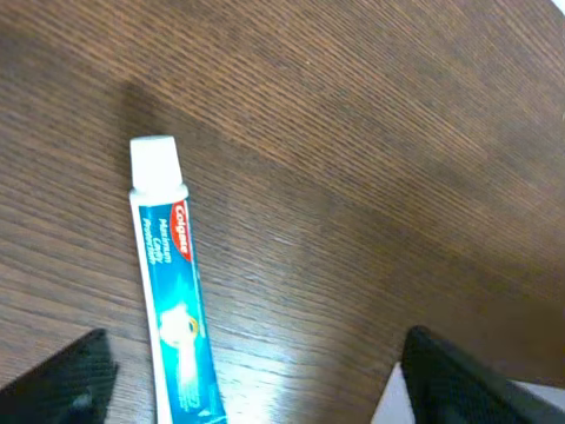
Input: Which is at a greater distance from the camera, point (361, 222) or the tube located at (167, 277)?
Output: That would be point (361, 222).
